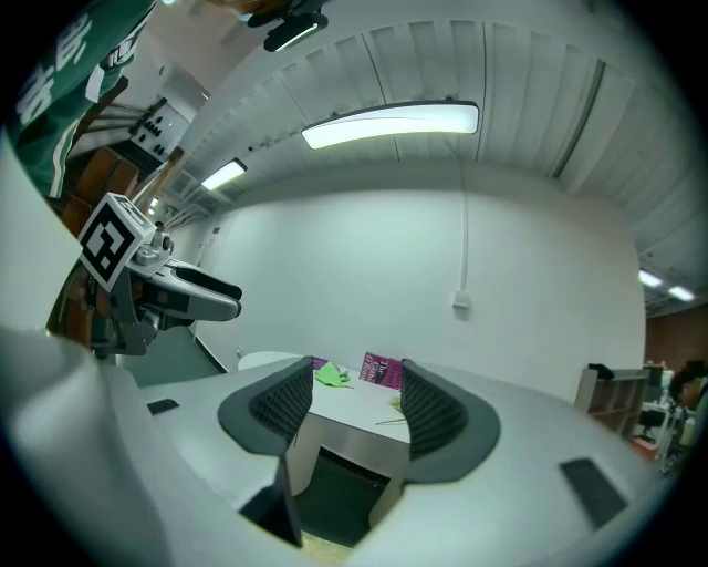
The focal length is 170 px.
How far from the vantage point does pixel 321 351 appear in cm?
109.0

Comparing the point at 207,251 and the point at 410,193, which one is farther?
the point at 207,251

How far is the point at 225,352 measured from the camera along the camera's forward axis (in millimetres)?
1460

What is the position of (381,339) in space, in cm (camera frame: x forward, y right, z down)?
(98.1, 15.8, 36.5)

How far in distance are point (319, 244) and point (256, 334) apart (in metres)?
0.997

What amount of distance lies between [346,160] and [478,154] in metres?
1.239

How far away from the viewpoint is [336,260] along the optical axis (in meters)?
1.264

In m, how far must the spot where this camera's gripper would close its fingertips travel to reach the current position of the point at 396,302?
0.950

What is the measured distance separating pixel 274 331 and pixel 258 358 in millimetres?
593

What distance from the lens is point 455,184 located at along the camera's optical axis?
1.098m

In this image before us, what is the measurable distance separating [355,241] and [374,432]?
1.136m

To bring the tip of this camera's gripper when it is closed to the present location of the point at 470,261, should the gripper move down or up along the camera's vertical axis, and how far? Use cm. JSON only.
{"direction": "up", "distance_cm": 16.1}

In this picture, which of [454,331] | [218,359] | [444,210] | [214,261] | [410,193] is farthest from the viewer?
[214,261]

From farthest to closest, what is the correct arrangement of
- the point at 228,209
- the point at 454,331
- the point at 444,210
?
1. the point at 228,209
2. the point at 444,210
3. the point at 454,331

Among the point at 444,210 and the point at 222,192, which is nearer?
the point at 444,210

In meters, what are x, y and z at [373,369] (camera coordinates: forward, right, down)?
(0.846, 0.099, 0.489)

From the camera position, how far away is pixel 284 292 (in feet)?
4.467

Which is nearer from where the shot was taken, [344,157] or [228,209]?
[344,157]

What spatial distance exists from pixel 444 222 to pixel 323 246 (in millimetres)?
935

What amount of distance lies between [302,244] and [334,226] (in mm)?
336

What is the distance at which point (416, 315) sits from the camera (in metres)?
0.949

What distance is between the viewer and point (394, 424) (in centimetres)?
47.2

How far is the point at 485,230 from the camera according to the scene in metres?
0.927

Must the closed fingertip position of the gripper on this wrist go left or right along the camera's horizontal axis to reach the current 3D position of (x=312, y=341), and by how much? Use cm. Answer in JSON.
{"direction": "left", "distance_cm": 29.6}

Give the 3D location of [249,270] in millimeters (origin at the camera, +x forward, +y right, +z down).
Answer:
(1653, -1149, -94)

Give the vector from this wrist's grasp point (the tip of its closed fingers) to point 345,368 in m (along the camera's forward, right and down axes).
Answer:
(0.887, -0.052, 0.512)

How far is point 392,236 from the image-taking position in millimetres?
1159
